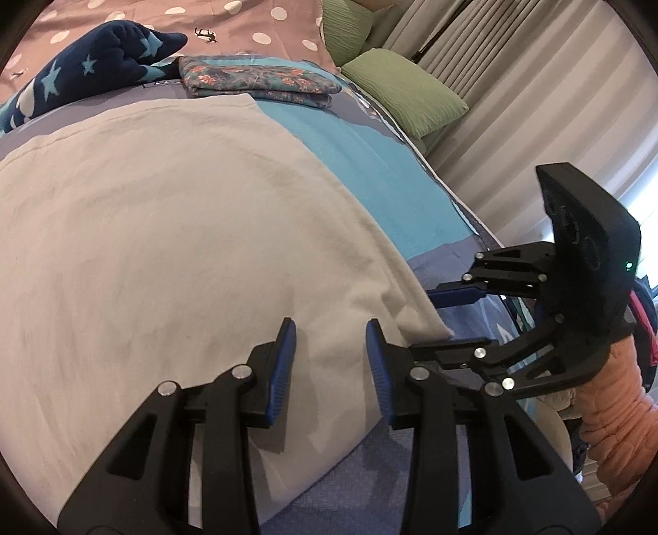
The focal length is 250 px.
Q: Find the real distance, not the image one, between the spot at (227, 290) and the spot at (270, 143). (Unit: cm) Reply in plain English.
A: Roughly 13.4 cm in a straight line.
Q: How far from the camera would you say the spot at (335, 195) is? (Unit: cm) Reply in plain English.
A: It's about 17.6 cm away.
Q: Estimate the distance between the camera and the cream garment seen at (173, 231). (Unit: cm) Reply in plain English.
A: That's 11.8 cm.
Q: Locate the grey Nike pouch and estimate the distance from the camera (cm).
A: I can't see the grey Nike pouch here.
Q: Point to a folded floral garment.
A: (259, 80)
